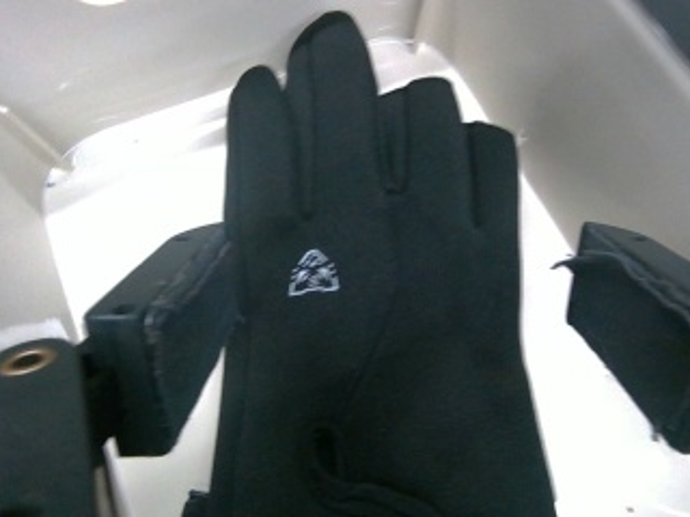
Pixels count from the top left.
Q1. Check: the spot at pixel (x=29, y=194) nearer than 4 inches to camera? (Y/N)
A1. N

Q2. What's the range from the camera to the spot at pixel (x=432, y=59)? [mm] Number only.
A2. 229

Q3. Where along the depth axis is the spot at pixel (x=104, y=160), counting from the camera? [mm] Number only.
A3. 194

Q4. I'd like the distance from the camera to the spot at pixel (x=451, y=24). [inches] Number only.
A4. 9

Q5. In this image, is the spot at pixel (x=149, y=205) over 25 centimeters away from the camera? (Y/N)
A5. N

